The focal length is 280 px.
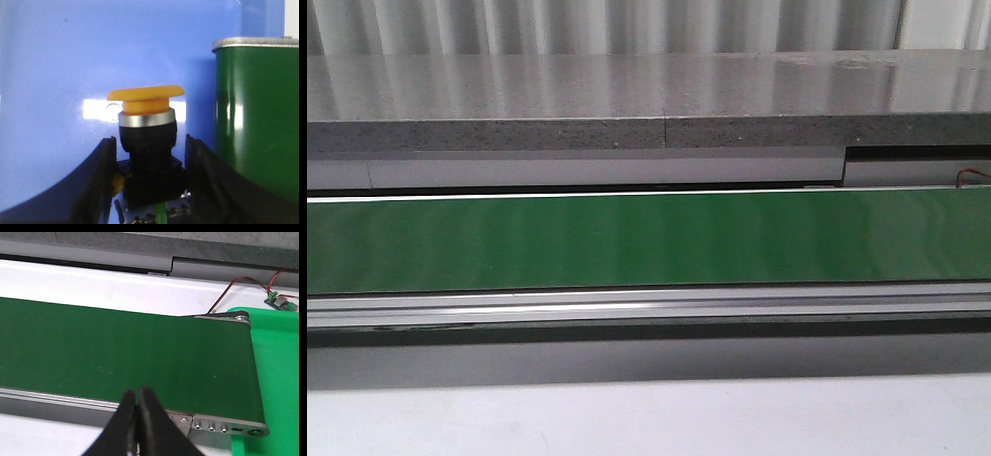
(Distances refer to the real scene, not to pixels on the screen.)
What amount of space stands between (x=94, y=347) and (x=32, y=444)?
0.14m

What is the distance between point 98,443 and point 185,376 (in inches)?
10.66

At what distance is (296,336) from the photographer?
48.1 centimetres

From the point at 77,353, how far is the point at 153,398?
0.865 ft

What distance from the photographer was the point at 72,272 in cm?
56.4

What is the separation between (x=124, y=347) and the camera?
36.2 centimetres

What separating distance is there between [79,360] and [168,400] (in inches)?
4.65

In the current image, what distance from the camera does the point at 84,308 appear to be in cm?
40.3

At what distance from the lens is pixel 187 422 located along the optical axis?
31.3cm

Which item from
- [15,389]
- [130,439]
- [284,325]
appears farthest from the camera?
[284,325]

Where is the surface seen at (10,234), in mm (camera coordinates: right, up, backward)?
(-267, 209, -524)

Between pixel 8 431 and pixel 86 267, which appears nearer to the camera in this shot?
pixel 8 431

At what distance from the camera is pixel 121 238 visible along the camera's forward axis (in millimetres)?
509

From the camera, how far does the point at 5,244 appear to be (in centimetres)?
55.7

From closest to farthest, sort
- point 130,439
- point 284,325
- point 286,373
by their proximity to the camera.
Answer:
point 130,439
point 286,373
point 284,325

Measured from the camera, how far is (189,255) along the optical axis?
0.52 m

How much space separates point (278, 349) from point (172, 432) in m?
0.43

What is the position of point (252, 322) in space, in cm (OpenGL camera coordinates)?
(17.3, 3.7, -48.1)

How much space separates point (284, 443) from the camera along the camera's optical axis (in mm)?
362

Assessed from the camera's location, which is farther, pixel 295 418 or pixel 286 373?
pixel 286 373

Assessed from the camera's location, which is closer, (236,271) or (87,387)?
(87,387)

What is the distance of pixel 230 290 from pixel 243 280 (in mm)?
38

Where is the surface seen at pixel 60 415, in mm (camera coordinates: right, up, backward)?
(-112, -90, -353)
